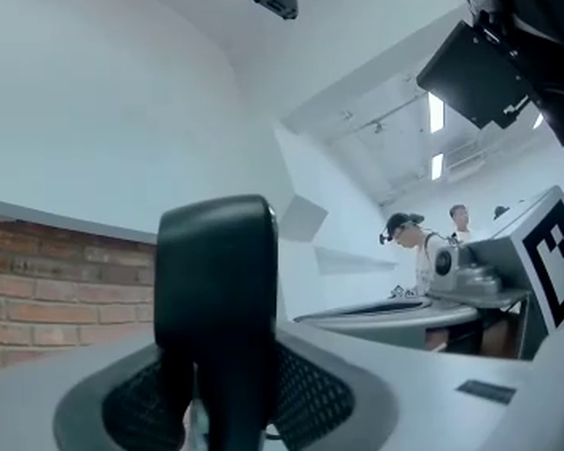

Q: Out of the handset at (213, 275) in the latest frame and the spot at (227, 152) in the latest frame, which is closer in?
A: handset at (213, 275) in the latest frame
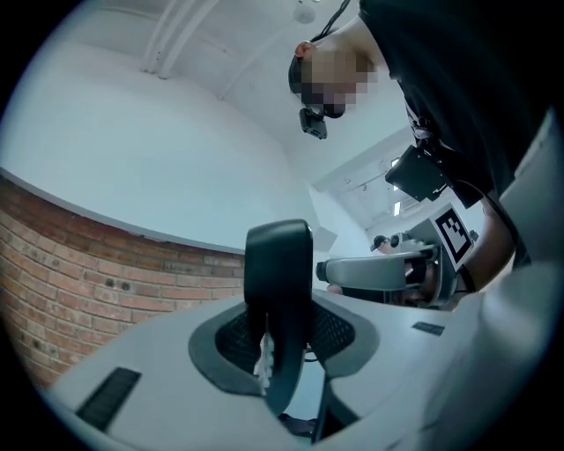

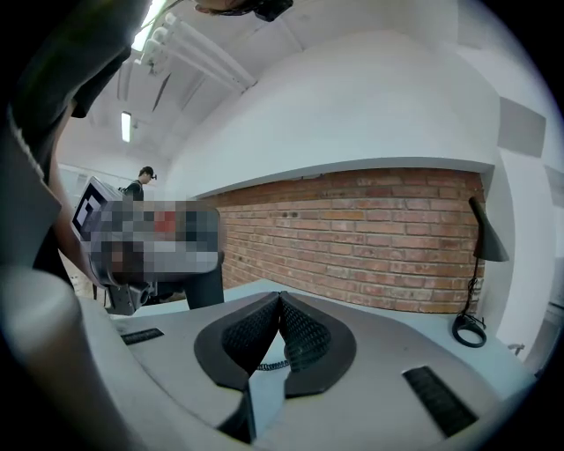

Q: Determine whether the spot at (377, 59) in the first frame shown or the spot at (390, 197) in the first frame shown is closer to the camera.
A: spot at (377, 59) in the first frame shown
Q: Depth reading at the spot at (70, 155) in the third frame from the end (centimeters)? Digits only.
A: 45.3
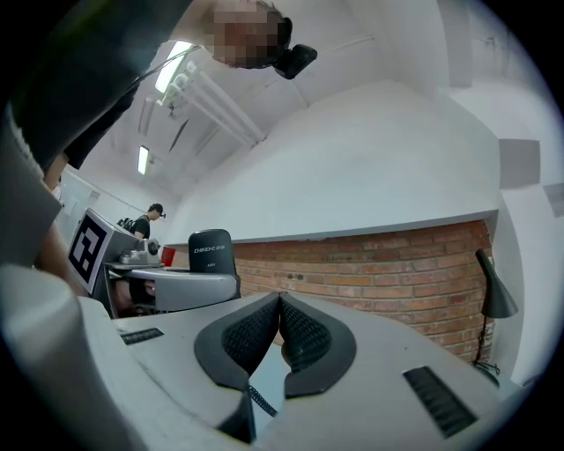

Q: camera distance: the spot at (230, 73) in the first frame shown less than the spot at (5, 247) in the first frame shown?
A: no
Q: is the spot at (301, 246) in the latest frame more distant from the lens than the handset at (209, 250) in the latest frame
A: yes
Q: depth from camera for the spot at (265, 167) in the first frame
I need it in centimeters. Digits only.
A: 116.6
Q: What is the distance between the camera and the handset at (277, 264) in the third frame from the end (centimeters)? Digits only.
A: 7.9
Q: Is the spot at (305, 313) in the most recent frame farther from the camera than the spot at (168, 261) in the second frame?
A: no
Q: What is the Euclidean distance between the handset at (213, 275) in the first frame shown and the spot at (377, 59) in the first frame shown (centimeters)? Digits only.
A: 139.7
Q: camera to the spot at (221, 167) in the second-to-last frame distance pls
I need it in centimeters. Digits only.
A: 112.9
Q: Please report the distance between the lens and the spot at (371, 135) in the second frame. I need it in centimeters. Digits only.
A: 95.6
